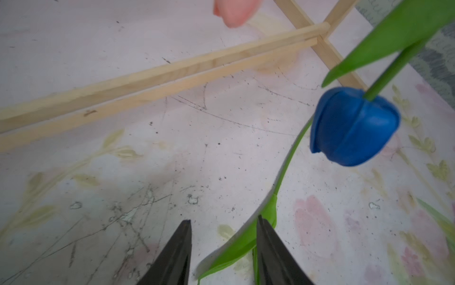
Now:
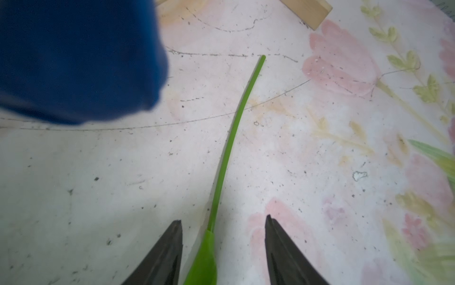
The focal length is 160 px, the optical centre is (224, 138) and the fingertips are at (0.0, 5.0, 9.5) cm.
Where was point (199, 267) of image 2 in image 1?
[267, 211]
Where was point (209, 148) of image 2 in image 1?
[279, 150]
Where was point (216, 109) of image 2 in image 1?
[287, 130]
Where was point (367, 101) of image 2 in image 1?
[388, 160]
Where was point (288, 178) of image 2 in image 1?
[324, 187]
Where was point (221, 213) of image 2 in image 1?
[281, 189]
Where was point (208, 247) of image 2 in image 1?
[274, 202]
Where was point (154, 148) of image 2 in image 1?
[249, 139]
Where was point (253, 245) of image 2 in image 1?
[296, 217]
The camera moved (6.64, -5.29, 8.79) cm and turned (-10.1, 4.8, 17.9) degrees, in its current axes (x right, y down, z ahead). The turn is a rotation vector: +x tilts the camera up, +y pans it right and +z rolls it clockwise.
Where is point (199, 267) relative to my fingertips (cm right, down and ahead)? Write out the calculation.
In image 1: (267, 211)
Lens distortion: small
With the camera's turn undone = (267, 211) rotated by (10.1, -4.8, -17.9) degrees = (266, 165)
Shift in y = 165 - 267 = -102 px
Pixels from centre = 165 - 138 = 27 px
Depth = (focal length * move down - pixels from centre * move ahead) / shift = (160 * (-5.29) - 27 * 8.79) / (-102) = (-846.4 - 237.33) / (-102) = -1083.73 / (-102) = 10.6 cm
Right of the camera ≈ -1.6 cm
Down from the camera ≈ 8.0 cm
From the fingertips = (right, down, depth) - fingertips = (-1.6, 8.0, 10.6) - (0.0, 5.0, 9.5) = (-1.6, 3.0, 1.1) cm
If I closed now, would that point be between the fingertips? no
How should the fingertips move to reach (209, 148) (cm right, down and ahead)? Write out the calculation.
In image 1: (279, 150)
Lens distortion: small
With the camera's turn undone = (279, 150) rotated by (10.1, -4.8, -17.9) degrees = (262, 107)
Shift in x = 262 - 209 = 53 px
Pixels from centre = 262 - 224 = 38 px
Depth = (focal length * move right - pixels from centre * move ahead) / shift = (160 * 6.64 - 38 * 8.79) / 53 = (1062.4 - 334.02) / 53 = 728.38 / 53 = 13.7 cm
Right of the camera = (x - centre x) * depth / focal length = (209 - 224) * 13.7 / 160 = -1.3 cm
Down from the camera = (y - centre y) * depth / focal length = (148 - 138) * 13.7 / 160 = 0.9 cm
From the fingertips = (right, down, depth) - fingertips = (-1.3, 0.9, 13.7) - (0.0, 5.0, 9.5) = (-1.3, -4.1, 4.2) cm
If I closed now, would that point be between the fingertips? no
